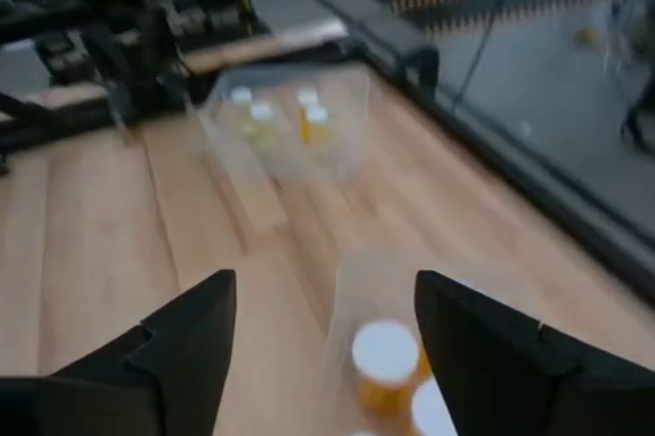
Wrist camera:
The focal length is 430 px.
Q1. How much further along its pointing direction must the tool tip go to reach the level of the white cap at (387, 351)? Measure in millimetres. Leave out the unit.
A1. 147

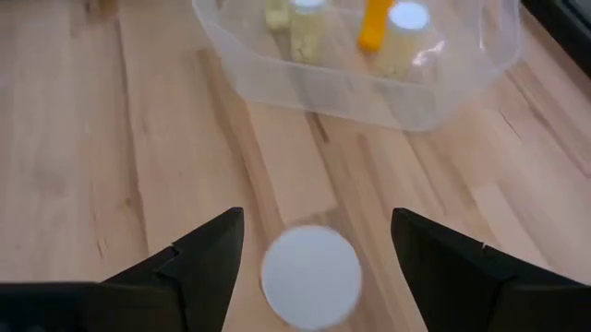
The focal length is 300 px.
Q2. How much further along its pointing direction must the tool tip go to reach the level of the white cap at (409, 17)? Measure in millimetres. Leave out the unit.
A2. 133

